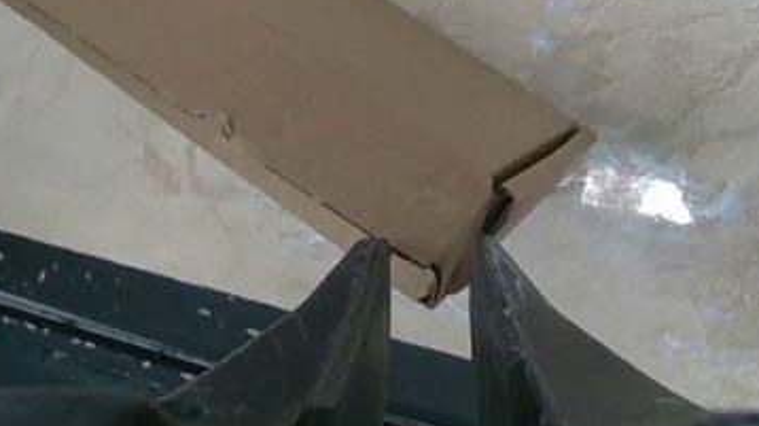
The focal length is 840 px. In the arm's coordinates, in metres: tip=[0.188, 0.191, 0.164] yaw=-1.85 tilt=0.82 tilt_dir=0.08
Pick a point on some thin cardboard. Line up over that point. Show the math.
Thin cardboard: pixel (378, 130)
Spot straight below the gripper: (460, 234)
Offset right in the picture ≈ -0.021 m
Offset up in the picture ≈ 0.020 m
Picture right, in the arm's axes = (cos(yaw), sin(yaw)) = (cos(-1.85), sin(-1.85)) = (-0.276, -0.961)
Picture up, in the arm's axes = (-sin(yaw), cos(yaw)) = (0.961, -0.276)
Move = offset right × picture right + offset up × picture up = -0.021 × (-0.276, -0.961) + 0.020 × (0.961, -0.276) = (0.025, 0.015) m
Target = tip + move = (0.188, 0.191) + (0.025, 0.015) = (0.213, 0.206) m
Distance to move = √(0.025² + 0.015²) = 0.029 m
Lined up before the move (within 0.02 m)? 0.029 ≥ 0.02, so no
